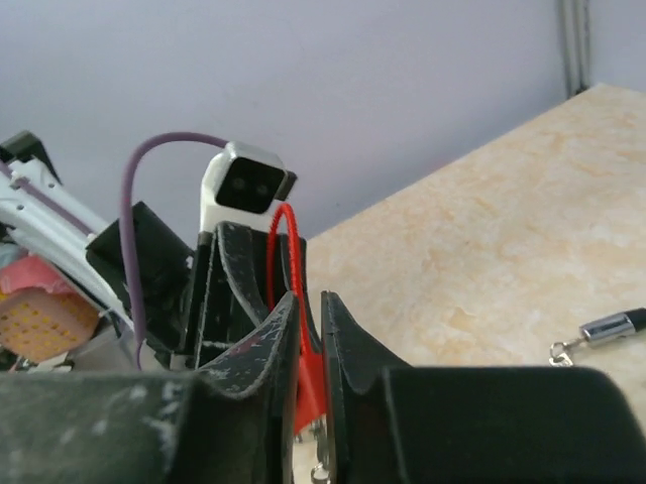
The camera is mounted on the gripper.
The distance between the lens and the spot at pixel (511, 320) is 44.0 centimetres.
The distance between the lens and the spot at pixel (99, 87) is 60.9 centimetres.
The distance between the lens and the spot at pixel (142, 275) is 29.7 centimetres.
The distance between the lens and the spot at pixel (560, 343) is 39.1 centimetres.
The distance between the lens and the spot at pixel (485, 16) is 67.2 centimetres.
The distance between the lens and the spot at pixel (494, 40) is 69.6 centimetres.
